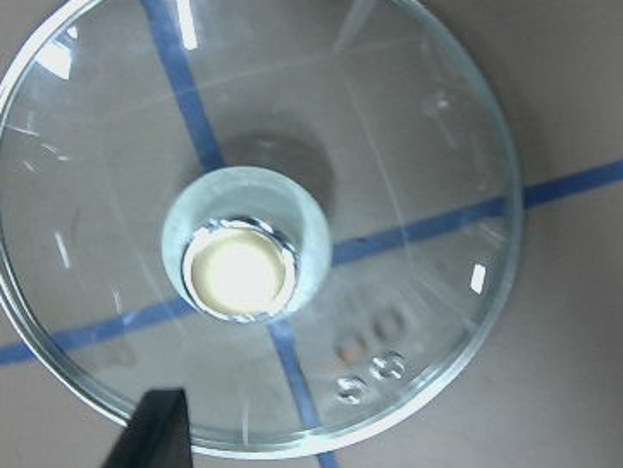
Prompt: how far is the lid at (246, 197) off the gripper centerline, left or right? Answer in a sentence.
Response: The sideways correction needed to align the end effector with the lid at (246, 197) is 0.063 m left.

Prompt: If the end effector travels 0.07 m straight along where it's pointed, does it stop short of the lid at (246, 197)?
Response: yes

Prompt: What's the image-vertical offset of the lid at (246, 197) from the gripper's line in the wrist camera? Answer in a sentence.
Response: The gripper's vertical error to the lid at (246, 197), expressed in its own frame, is 0.013 m up.

